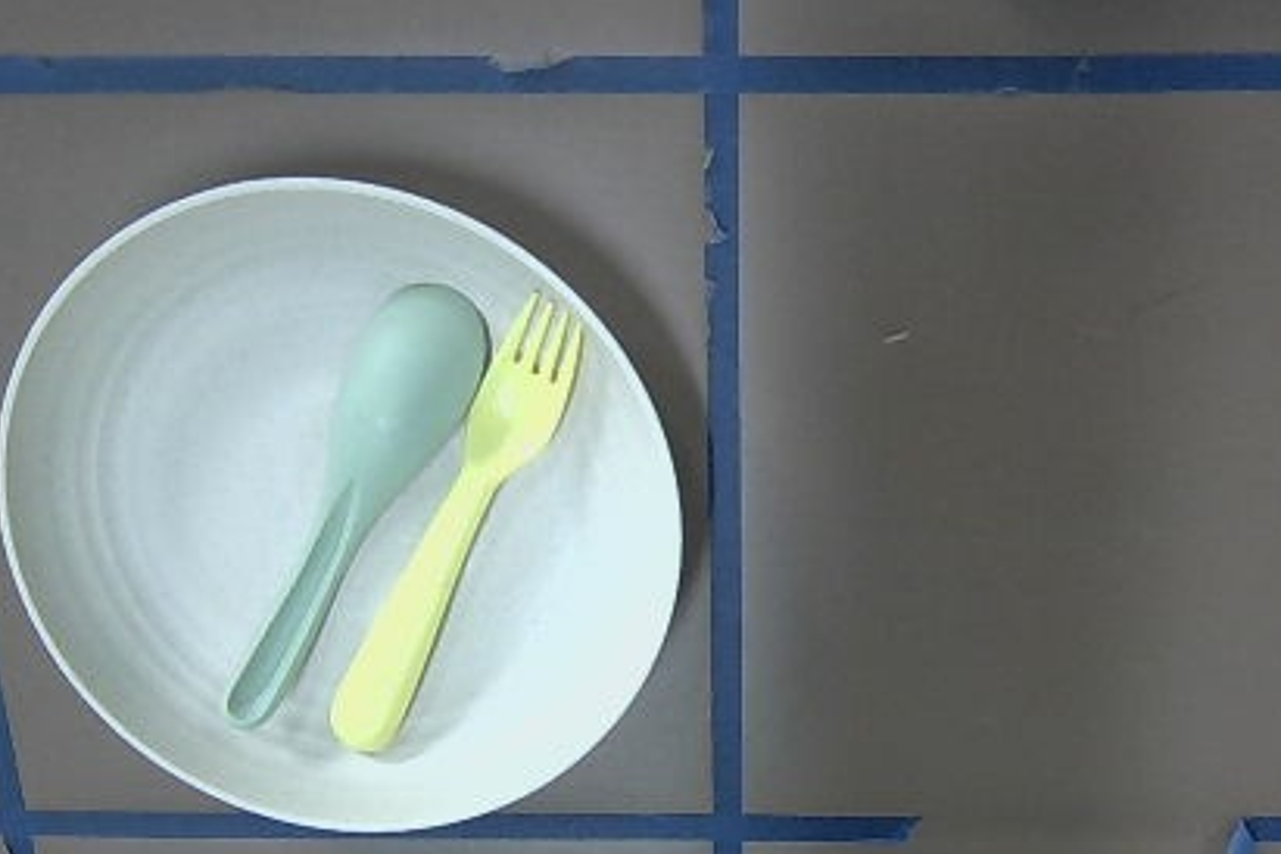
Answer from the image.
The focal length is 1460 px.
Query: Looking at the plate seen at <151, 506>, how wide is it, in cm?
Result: 19.7 centimeters
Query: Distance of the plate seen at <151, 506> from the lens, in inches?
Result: 17.3 inches
